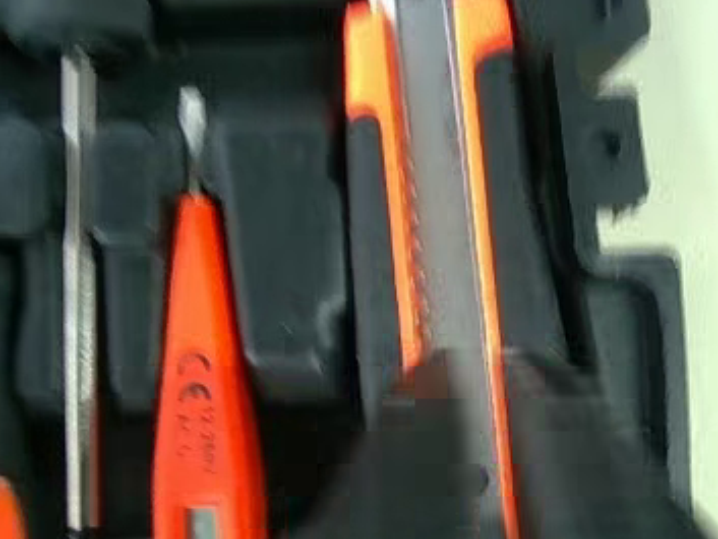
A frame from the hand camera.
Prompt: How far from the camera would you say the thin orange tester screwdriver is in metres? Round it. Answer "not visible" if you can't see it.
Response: 0.12

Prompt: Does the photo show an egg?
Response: no

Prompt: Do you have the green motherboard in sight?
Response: no

